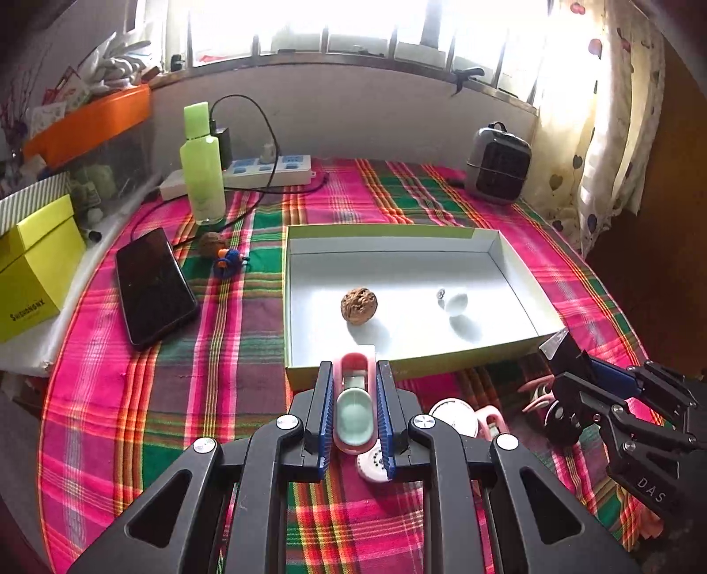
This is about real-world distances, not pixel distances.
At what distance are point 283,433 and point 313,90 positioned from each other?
58.4cm

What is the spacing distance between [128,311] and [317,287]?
0.616 ft

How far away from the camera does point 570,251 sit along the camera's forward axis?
1.198ft

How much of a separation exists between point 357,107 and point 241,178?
12.01 inches

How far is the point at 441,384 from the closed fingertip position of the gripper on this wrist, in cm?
9.5

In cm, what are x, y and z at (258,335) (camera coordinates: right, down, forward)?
(-7.5, 2.8, 20.6)

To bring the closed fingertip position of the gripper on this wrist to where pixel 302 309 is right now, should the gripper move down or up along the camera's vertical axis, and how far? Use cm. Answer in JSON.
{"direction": "up", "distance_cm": 2.7}

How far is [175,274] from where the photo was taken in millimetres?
225

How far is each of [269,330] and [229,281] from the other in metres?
0.072

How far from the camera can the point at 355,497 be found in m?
0.134

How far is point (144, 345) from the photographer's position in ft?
0.586

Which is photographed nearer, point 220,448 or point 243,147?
point 220,448

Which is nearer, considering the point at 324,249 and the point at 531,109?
the point at 324,249

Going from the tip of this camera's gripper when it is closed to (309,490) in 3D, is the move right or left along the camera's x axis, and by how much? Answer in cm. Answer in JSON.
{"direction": "left", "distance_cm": 2.7}

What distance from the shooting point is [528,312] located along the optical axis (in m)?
0.244

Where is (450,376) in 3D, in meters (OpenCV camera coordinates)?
(0.076, 0.060, 0.196)

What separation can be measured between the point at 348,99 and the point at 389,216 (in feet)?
1.098

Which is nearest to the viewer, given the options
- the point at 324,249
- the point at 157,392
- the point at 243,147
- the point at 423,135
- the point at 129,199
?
the point at 157,392

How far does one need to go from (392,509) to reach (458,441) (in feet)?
0.354

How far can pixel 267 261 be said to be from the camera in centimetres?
26.0

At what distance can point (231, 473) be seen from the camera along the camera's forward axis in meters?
0.061

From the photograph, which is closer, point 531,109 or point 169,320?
point 169,320

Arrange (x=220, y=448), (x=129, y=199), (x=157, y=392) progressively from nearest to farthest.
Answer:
(x=220, y=448)
(x=157, y=392)
(x=129, y=199)

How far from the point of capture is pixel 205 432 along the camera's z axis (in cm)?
14.9

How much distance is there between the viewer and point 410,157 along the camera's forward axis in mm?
570

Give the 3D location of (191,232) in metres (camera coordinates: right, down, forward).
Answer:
(-0.202, -0.085, 0.289)

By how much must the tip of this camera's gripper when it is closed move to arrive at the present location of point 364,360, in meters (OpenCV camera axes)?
(0.005, -0.009, -0.018)
